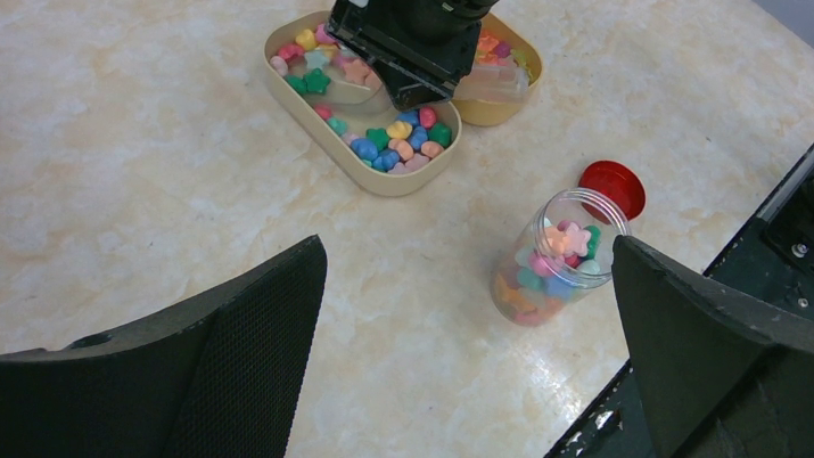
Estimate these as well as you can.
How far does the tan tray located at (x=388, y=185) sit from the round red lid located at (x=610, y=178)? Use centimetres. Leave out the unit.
21.7

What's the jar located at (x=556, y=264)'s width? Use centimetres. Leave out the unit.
5.9

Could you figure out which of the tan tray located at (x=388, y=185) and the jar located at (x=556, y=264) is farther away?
tan tray

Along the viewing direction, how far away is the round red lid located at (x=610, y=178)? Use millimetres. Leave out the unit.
477

